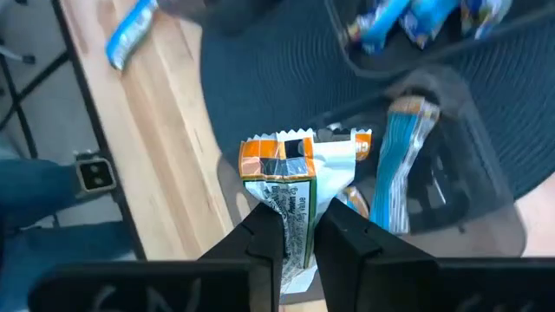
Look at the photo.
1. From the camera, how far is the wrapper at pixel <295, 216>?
roughly 8.4 cm
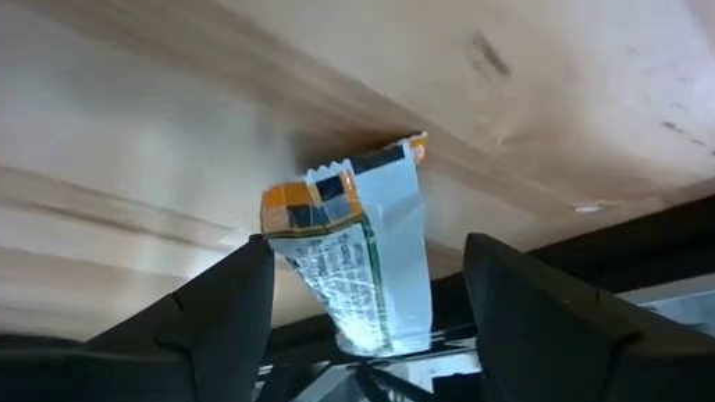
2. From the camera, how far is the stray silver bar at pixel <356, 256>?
roughly 10.6 cm
